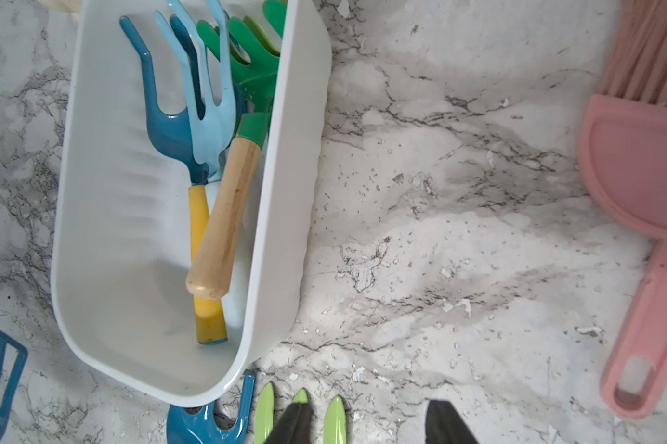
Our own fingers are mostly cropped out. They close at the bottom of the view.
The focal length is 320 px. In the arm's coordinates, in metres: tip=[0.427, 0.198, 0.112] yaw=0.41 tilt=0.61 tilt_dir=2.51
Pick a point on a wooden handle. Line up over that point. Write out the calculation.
Wooden handle: at (228, 208)
Going straight down, the gripper lands at: (419, 341)
Error right in the image ≈ -0.098 m
Error up in the image ≈ 0.071 m
Image right, in the arm's axes = (cos(yaw), sin(yaw)) = (cos(0.41), sin(0.41)) = (0.917, 0.399)
Image up, in the arm's axes = (-sin(yaw), cos(yaw)) = (-0.399, 0.917)
Move = error right × image right + error up × image up = -0.098 × (0.917, 0.399) + 0.071 × (-0.399, 0.917) = (-0.118, 0.026) m
New position = tip + move = (0.427, 0.198) + (-0.118, 0.026) = (0.309, 0.224) m
Length of the move = √((-0.118)² + 0.026²) = 0.121 m
Already lined up (within 0.02 m)? 0.121 ≥ 0.02, so no
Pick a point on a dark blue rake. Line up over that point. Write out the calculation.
Dark blue rake: at (168, 128)
Going straight down, the gripper lands at: (419, 341)
Error right in the image ≈ -0.164 m
Error up in the image ≈ 0.127 m
Image right, in the arm's axes = (cos(yaw), sin(yaw)) = (cos(0.41), sin(0.41)) = (0.917, 0.399)
Image up, in the arm's axes = (-sin(yaw), cos(yaw)) = (-0.399, 0.917)
Move = error right × image right + error up × image up = -0.164 × (0.917, 0.399) + 0.127 × (-0.399, 0.917) = (-0.201, 0.051) m
New position = tip + move = (0.427, 0.198) + (-0.201, 0.051) = (0.226, 0.249) m
Length of the move = √((-0.201)² + 0.051²) = 0.207 m
Already lined up (within 0.02 m)? 0.207 ≥ 0.02, so no
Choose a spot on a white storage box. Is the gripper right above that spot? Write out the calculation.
White storage box: at (120, 253)
Going straight down, the gripper lands at: (419, 341)
Error right in the image ≈ -0.217 m
Error up in the image ≈ 0.047 m
Image right, in the arm's axes = (cos(yaw), sin(yaw)) = (cos(0.41), sin(0.41)) = (0.917, 0.399)
Image up, in the arm's axes = (-sin(yaw), cos(yaw)) = (-0.399, 0.917)
Move = error right × image right + error up × image up = -0.217 × (0.917, 0.399) + 0.047 × (-0.399, 0.917) = (-0.218, -0.043) m
New position = tip + move = (0.427, 0.198) + (-0.218, -0.043) = (0.209, 0.155) m
Length of the move = √((-0.218)² + (-0.043)²) = 0.222 m
Lined up (within 0.02 m)? 0.222 ≥ 0.02, so no
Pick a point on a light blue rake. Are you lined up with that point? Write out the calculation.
Light blue rake: at (211, 118)
Going straight down, the gripper lands at: (419, 341)
Error right in the image ≈ -0.126 m
Error up in the image ≈ 0.128 m
Image right, in the arm's axes = (cos(yaw), sin(yaw)) = (cos(0.41), sin(0.41)) = (0.917, 0.399)
Image up, in the arm's axes = (-sin(yaw), cos(yaw)) = (-0.399, 0.917)
Move = error right × image right + error up × image up = -0.126 × (0.917, 0.399) + 0.128 × (-0.399, 0.917) = (-0.167, 0.067) m
New position = tip + move = (0.427, 0.198) + (-0.167, 0.067) = (0.260, 0.265) m
Length of the move = √((-0.167)² + 0.067²) = 0.180 m
Lined up (within 0.02 m)? 0.180 ≥ 0.02, so no
